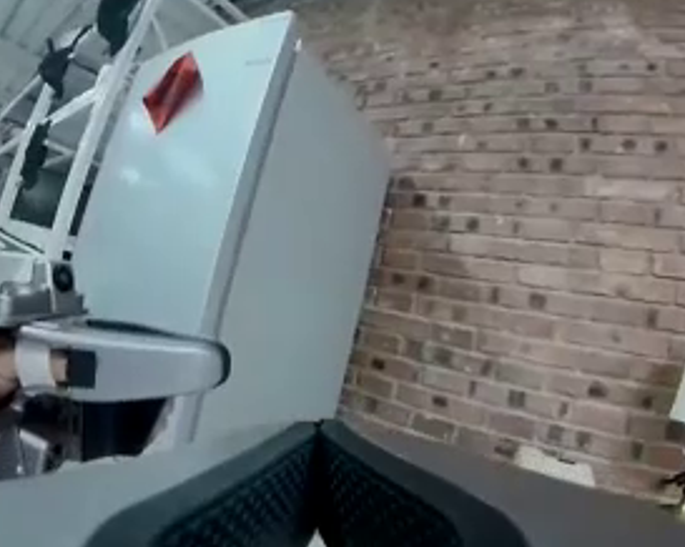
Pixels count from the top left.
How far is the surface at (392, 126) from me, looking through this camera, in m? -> About 1.182 metres.
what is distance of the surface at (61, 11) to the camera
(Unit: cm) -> About 233.9 centimetres.
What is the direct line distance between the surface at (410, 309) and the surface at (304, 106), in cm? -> About 60.7 centimetres.
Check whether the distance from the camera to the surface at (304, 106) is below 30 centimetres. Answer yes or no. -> No.
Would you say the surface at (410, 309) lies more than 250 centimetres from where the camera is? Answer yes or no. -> No.
